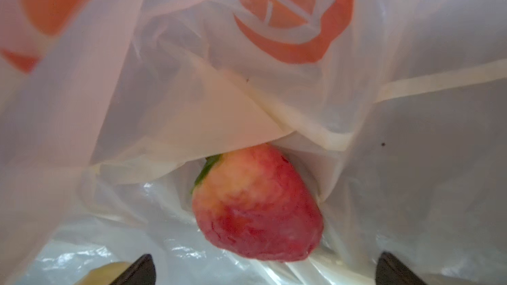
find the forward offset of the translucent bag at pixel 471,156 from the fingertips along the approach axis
Around 1.4 inches to go.
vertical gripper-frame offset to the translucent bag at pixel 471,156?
1.1 inches up relative to the gripper axis.
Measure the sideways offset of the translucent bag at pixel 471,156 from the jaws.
4.1 inches right, more or less.
